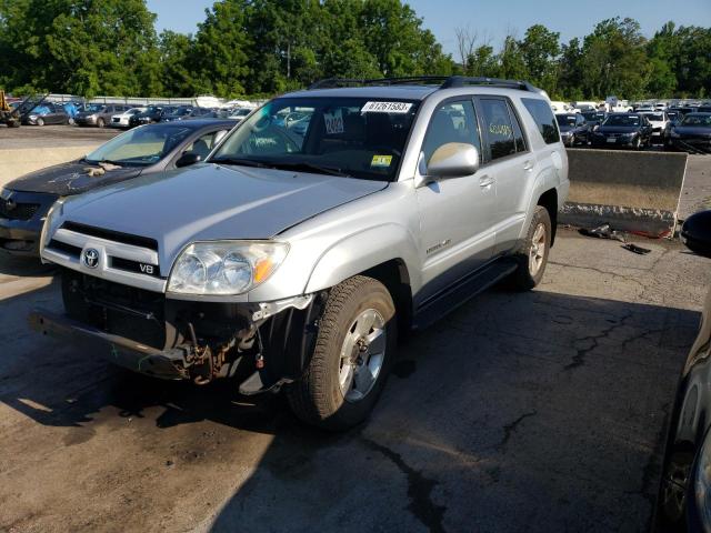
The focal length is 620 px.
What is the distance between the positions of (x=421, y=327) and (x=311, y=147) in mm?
1473

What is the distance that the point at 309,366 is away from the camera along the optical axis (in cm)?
311

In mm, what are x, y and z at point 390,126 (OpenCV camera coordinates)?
(233, -936, 4109)

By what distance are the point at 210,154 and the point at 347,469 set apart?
257cm

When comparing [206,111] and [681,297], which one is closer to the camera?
[681,297]

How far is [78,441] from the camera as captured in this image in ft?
11.3

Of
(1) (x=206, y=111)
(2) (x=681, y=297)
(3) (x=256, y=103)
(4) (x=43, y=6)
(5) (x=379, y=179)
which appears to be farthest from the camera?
(4) (x=43, y=6)

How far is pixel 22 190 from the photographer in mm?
6723

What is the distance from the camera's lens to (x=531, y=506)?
2896mm

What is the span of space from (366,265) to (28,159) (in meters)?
8.49

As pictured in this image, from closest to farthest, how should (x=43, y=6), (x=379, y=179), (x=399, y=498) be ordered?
(x=399, y=498)
(x=379, y=179)
(x=43, y=6)

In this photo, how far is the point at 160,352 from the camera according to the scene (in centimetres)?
288

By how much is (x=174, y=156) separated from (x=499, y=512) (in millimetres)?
5528

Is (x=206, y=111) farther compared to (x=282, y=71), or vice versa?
(x=282, y=71)

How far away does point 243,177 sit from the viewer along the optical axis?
387 cm

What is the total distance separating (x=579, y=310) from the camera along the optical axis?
221 inches

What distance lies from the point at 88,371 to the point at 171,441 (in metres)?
1.18

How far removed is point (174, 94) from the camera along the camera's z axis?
74.8 m

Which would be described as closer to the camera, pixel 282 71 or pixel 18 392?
pixel 18 392

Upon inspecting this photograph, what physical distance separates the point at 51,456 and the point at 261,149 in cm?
238

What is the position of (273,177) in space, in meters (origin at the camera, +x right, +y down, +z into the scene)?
(-0.51, -0.56, 3.85)

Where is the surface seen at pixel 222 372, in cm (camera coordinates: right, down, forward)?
(-65, 52, 301)

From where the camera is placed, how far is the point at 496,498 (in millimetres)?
2957
